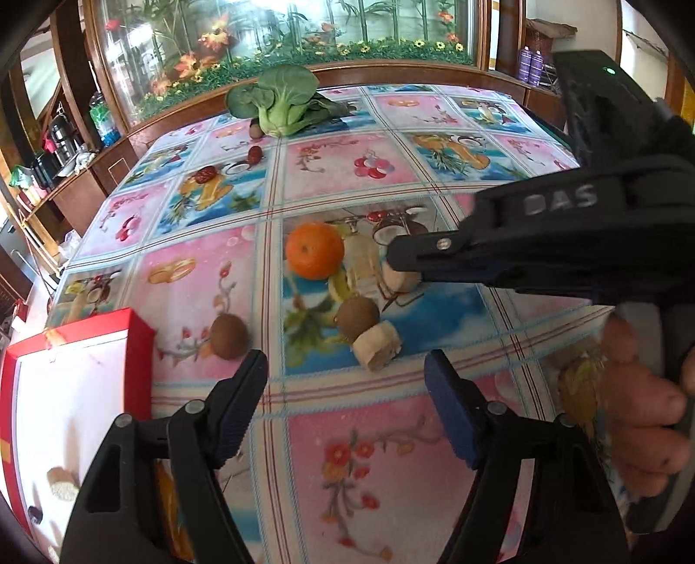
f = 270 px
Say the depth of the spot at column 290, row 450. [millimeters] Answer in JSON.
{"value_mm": 111}
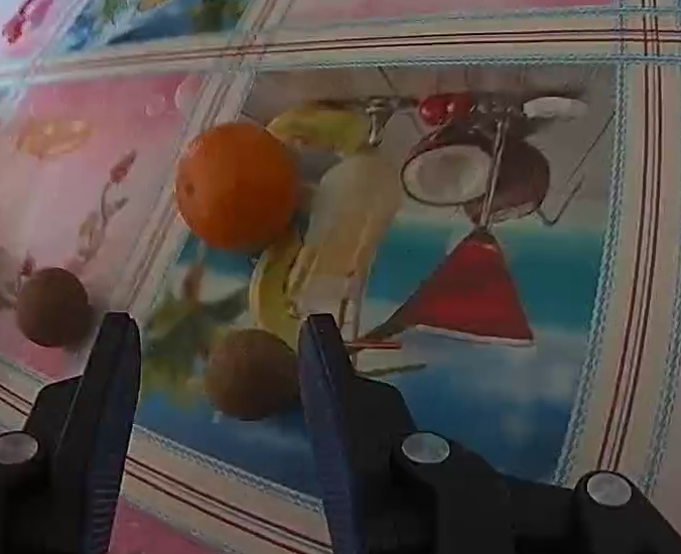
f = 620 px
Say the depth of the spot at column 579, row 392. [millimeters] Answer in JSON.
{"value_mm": 129}
